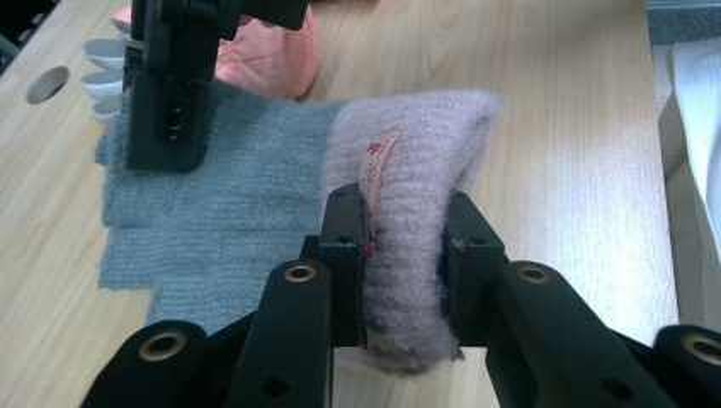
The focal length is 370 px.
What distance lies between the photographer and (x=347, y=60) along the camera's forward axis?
27.7 cm

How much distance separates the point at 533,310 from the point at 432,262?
26 mm

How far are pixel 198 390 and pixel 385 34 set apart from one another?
278 millimetres

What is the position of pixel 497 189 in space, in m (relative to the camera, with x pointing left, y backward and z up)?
(-0.075, -0.204, 0.008)

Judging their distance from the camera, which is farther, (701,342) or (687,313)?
(687,313)

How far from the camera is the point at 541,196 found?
196mm

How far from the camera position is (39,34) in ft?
1.394

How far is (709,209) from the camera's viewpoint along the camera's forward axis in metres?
0.178

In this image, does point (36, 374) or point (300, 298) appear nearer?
point (300, 298)

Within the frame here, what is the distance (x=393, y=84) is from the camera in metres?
0.256

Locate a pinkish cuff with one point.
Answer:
[425, 145]

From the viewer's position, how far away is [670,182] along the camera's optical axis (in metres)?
0.190

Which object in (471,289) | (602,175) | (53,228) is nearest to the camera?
(471,289)

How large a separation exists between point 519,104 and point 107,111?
303 millimetres

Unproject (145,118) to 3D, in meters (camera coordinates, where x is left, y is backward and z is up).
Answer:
(0.066, -0.113, 0.027)

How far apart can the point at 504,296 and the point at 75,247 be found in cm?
30.4

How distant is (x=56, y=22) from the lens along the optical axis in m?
0.427

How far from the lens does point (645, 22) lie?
22.6 centimetres
